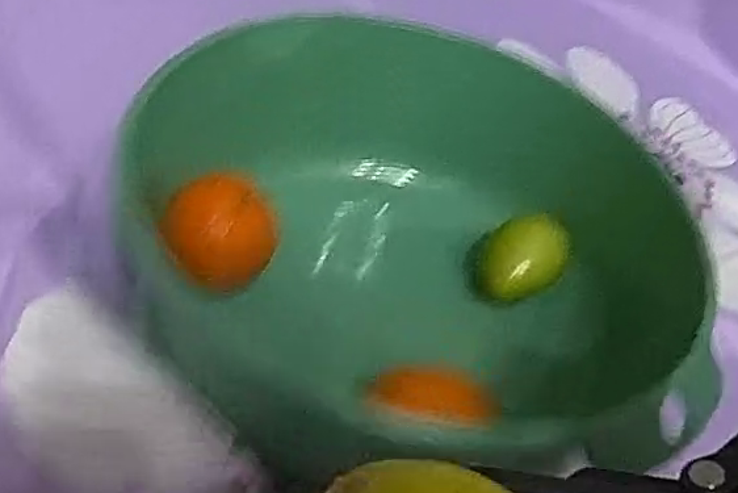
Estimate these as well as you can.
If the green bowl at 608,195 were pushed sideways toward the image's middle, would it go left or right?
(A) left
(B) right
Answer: (A)
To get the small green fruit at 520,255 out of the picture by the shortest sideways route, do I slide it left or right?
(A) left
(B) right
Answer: (B)
